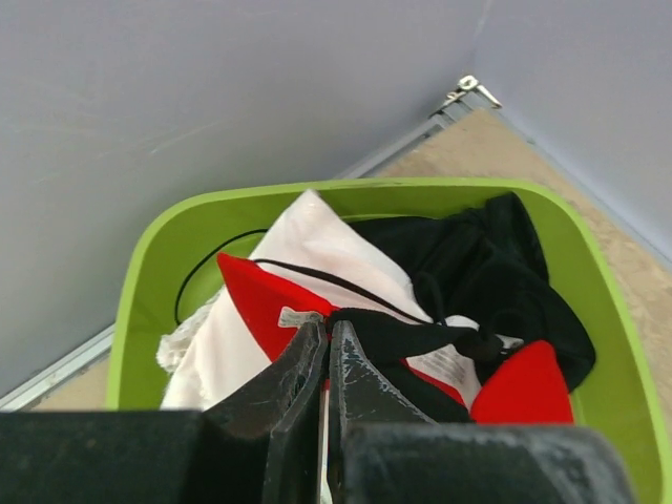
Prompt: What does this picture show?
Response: A dark gripper reaches over a green bin holding crumpled white, black and red fabric items, with plain grey panels around it.

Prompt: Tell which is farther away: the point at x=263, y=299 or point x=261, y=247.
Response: point x=261, y=247

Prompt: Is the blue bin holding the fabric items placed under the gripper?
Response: The bin under the gripper is green, not blue.

